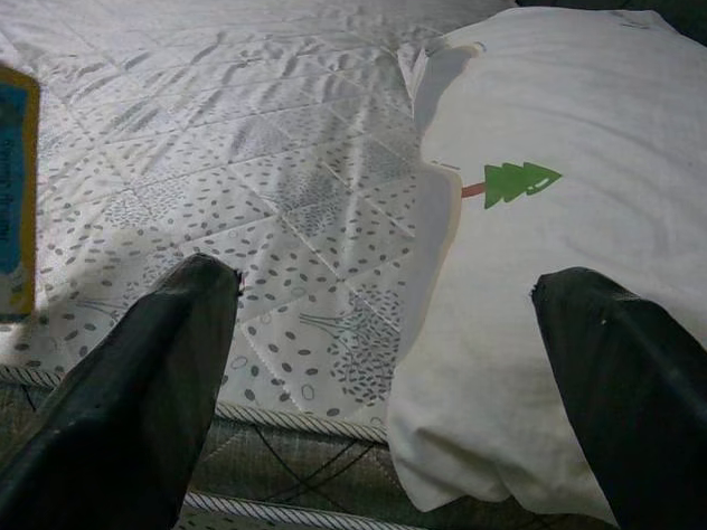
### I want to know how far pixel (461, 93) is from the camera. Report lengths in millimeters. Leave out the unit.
390

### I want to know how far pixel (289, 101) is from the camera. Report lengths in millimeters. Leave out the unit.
645

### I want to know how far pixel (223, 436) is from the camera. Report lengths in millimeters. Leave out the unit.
285

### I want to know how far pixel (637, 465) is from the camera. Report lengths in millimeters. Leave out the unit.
71

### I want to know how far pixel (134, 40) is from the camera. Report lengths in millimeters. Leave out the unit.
769

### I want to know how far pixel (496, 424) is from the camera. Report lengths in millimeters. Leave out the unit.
231

